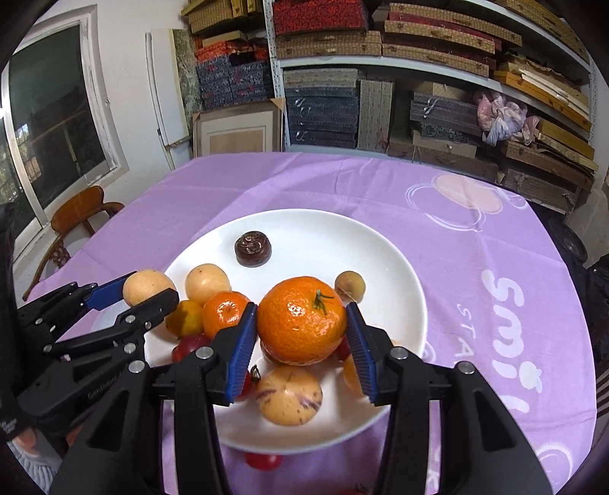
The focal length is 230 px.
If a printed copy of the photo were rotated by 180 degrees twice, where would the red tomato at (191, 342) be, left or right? left
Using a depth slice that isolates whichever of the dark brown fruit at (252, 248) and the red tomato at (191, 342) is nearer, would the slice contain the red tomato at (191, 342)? yes
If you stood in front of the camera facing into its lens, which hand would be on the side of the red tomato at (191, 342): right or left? right
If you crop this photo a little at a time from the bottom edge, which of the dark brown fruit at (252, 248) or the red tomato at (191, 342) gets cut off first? the red tomato
